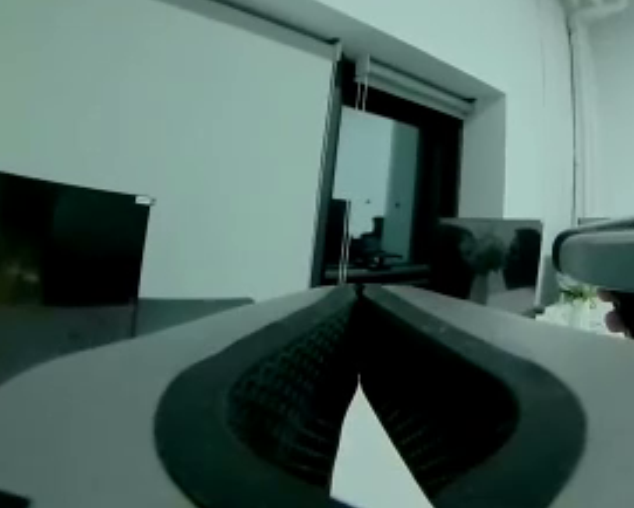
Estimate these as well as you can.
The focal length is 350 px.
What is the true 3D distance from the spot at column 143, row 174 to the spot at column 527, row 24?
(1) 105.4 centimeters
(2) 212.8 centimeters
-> (2)
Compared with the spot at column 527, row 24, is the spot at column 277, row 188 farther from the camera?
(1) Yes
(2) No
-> (2)
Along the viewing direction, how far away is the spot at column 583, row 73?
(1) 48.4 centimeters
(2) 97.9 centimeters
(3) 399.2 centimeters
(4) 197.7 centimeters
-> (4)
